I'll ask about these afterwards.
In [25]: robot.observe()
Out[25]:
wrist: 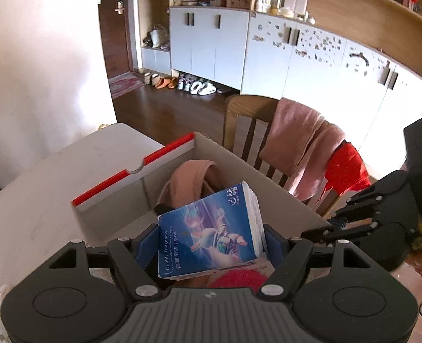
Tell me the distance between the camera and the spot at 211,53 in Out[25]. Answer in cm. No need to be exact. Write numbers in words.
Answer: one hundred ninety-two centimetres
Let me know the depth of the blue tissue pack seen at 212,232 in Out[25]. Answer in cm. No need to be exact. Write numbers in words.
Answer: twelve centimetres
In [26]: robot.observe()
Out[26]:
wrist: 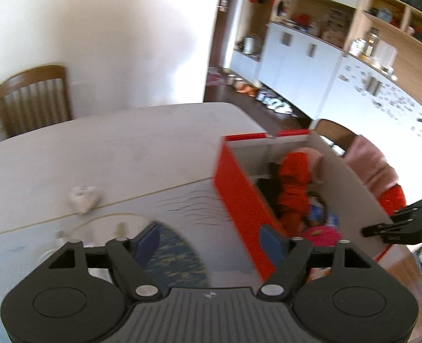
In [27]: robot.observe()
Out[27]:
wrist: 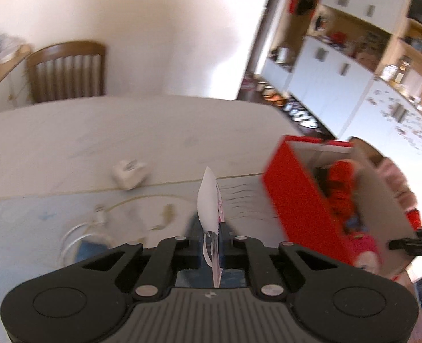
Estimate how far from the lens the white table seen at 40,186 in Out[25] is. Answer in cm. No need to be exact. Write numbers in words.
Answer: thirty-six centimetres
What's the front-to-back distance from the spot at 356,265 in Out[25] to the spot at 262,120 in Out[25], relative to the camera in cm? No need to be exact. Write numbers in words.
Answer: fifty-seven centimetres
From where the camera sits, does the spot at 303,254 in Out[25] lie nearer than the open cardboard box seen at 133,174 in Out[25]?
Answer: yes
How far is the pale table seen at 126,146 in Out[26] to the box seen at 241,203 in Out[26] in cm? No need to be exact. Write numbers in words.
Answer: twenty-nine centimetres
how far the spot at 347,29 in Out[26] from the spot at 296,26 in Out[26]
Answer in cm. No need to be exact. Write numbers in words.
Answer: sixty-eight centimetres
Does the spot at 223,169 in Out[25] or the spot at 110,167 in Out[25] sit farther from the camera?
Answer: the spot at 110,167 in Out[25]
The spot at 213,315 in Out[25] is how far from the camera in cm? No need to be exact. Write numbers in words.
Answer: five centimetres
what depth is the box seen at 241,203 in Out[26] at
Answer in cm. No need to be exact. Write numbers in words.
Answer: thirty centimetres
